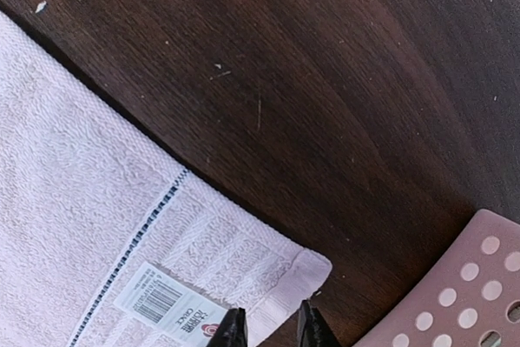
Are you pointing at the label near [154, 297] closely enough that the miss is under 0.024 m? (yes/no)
no
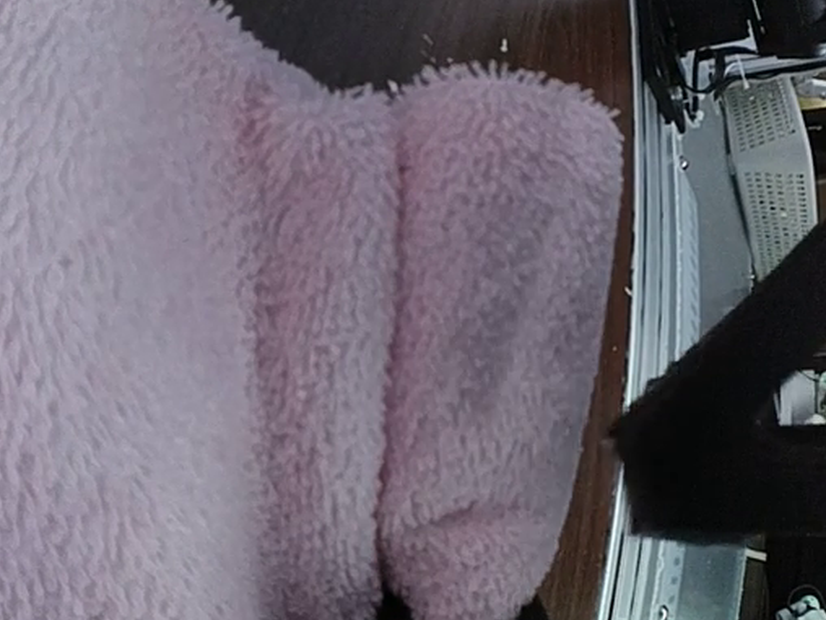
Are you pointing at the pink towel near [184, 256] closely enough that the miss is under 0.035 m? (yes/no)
no
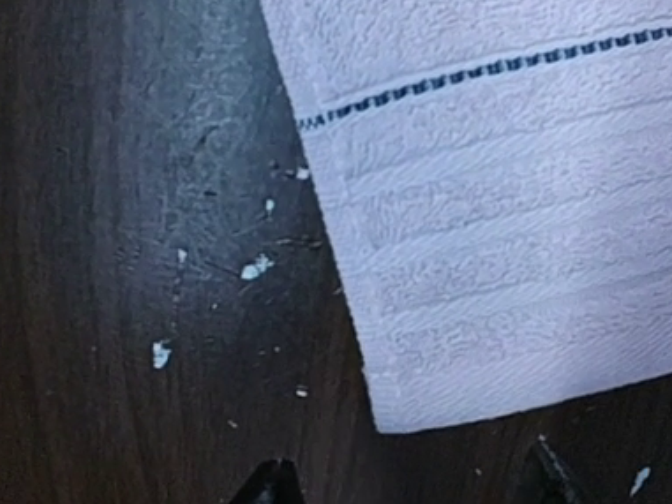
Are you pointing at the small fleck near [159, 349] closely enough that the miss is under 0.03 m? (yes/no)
no
